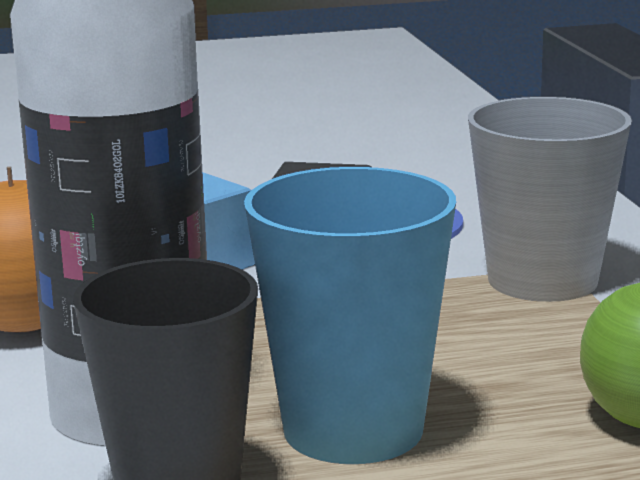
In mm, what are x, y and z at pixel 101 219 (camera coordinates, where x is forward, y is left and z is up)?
(585, 90, 8)

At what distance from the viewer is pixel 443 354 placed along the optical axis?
70.3cm

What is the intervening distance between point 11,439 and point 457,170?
17.47 inches

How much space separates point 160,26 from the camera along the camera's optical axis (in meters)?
0.567

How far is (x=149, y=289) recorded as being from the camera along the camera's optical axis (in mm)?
585

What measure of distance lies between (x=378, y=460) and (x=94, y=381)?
131 millimetres

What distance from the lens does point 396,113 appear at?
112.3 centimetres

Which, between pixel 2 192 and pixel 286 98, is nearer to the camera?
pixel 2 192

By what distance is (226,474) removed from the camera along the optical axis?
0.563m

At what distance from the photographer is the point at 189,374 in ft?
1.742

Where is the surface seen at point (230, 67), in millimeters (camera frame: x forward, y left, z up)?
(1278, 81, 156)

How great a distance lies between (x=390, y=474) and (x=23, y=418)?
0.176 m

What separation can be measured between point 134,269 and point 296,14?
462.8 cm

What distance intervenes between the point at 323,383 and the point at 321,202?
0.295 feet

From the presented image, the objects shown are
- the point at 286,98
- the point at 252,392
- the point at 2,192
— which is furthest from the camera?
the point at 286,98

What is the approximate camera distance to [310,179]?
2.065ft

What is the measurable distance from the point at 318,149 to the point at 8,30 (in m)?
4.142

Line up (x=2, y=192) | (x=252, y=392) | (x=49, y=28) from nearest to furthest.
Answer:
(x=49, y=28) → (x=252, y=392) → (x=2, y=192)

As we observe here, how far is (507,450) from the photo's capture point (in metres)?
0.611

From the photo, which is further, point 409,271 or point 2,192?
point 2,192

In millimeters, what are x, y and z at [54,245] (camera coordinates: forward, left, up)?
(597, 112, -2)

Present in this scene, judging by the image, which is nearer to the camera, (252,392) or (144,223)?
(144,223)

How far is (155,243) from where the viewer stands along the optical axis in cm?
59.4
